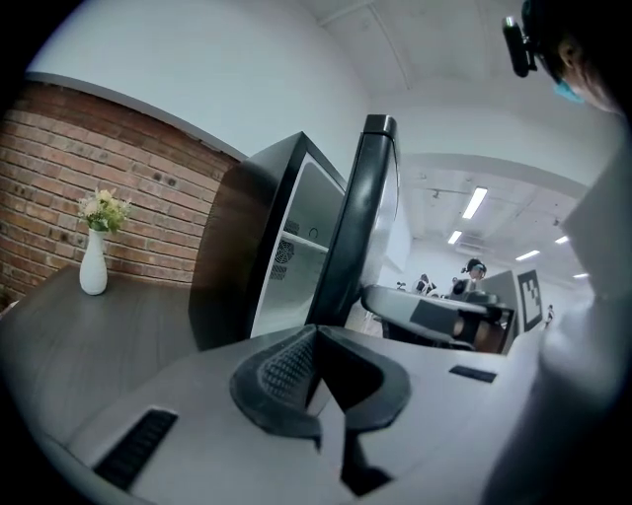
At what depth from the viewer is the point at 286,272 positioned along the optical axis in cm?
50.9

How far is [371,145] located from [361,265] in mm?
113

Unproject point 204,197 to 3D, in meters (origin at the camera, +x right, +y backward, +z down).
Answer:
(-0.556, -0.615, -0.269)

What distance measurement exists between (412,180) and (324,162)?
346.8 cm

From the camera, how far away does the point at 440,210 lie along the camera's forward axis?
3258mm

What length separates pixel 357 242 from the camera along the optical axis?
118 mm

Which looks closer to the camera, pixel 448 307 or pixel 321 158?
pixel 448 307

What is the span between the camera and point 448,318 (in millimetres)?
80

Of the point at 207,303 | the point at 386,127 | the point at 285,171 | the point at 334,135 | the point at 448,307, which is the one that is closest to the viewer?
the point at 448,307

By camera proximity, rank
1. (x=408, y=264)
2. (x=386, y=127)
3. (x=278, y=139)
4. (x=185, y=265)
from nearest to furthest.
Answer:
(x=386, y=127)
(x=185, y=265)
(x=278, y=139)
(x=408, y=264)

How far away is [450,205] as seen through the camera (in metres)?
2.866

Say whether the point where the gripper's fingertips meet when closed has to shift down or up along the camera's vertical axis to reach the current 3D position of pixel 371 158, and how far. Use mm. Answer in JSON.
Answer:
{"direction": "up", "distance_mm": 139}

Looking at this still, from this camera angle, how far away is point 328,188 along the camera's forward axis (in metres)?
0.289

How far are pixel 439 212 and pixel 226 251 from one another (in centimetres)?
487.6

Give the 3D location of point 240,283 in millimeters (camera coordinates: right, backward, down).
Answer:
(-102, -185, 43)

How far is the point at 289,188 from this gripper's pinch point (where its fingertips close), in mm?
161

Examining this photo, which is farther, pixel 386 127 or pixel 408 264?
pixel 408 264

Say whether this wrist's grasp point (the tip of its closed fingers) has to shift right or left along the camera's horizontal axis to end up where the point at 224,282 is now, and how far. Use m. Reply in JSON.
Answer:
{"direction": "left", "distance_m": 0.158}

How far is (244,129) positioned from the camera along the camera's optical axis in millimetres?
555

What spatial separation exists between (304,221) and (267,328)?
0.409m

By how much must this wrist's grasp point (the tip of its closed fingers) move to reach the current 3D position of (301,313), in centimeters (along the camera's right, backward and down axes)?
(-7.4, -50.0, 21.0)

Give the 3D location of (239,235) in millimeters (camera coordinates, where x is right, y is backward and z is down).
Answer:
(-120, -215, -26)

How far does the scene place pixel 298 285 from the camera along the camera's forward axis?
56.9cm

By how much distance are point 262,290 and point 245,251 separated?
0.192 ft

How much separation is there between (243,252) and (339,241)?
14.2cm

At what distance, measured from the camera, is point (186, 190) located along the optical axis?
0.539m

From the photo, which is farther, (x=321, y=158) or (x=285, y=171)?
(x=321, y=158)
